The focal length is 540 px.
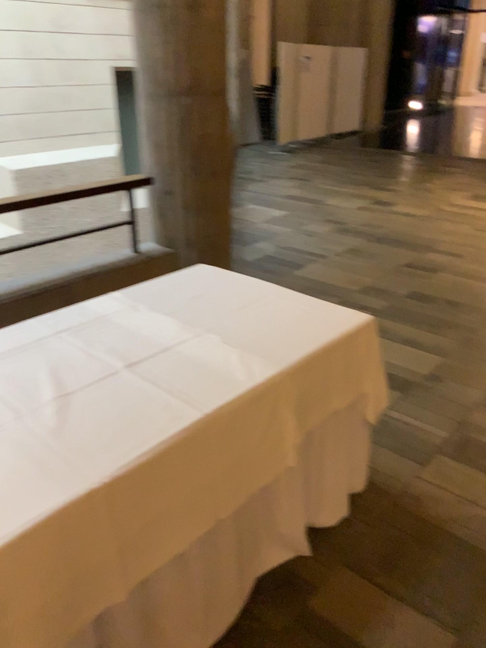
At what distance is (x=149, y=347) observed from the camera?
162 cm

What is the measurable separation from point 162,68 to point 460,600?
9.16 feet

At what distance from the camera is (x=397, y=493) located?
2090mm

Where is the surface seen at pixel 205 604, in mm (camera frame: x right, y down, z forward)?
(-106, 825, 1535)

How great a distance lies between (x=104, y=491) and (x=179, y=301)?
3.02 ft

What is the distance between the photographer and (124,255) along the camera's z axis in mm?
3289

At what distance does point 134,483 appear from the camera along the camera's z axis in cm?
119

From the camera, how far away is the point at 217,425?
139 centimetres

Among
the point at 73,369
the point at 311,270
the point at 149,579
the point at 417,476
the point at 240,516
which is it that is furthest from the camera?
the point at 311,270

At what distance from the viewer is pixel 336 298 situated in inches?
153

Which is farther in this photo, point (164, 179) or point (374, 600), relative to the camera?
point (164, 179)

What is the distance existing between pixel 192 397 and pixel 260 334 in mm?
401

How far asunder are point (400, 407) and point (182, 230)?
5.47 feet

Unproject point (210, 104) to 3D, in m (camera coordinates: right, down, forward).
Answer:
(-0.19, -1.26, 3.16)

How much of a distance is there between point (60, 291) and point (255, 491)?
5.84 feet

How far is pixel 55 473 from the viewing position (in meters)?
1.12

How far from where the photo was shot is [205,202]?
3371 mm

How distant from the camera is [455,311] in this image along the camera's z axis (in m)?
3.57

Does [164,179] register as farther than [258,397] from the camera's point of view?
Yes

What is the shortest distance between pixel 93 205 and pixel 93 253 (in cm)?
28

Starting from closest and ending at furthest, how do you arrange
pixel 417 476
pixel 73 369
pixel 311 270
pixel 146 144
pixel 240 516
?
pixel 73 369, pixel 240 516, pixel 417 476, pixel 146 144, pixel 311 270

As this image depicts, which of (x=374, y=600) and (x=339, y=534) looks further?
(x=339, y=534)

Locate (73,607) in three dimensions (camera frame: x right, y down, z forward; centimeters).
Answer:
(-36, 61, 113)
